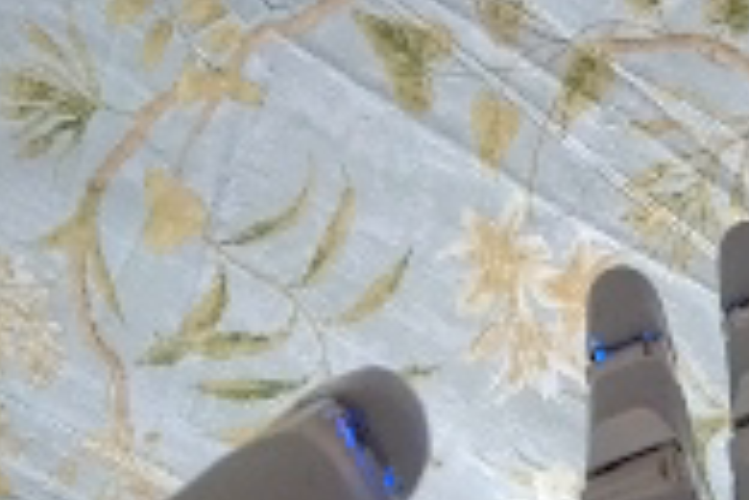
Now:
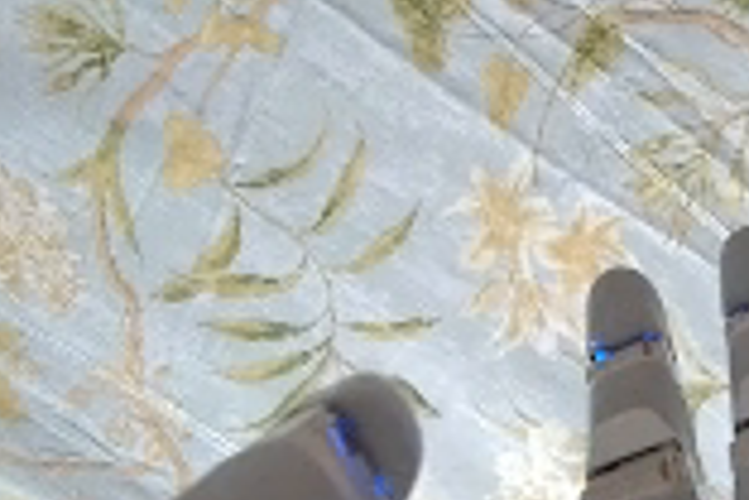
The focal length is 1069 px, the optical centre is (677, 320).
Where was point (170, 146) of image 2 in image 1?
[150, 206]
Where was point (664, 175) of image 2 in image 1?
[662, 204]
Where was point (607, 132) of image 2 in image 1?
[601, 164]
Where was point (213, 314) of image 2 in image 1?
[203, 376]
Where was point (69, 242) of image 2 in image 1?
[49, 311]
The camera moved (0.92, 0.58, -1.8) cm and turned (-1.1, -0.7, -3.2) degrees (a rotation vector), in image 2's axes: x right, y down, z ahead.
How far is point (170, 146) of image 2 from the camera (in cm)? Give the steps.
Match in image 1: (150, 206)
Lens distortion: small, but non-square pixels can throw off triangulation
Depth by eye ≈ 61.5 cm
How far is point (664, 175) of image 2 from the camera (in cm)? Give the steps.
Match in image 1: (662, 204)
Lens distortion: small, but non-square pixels can throw off triangulation
Depth by eye ≈ 58.5 cm
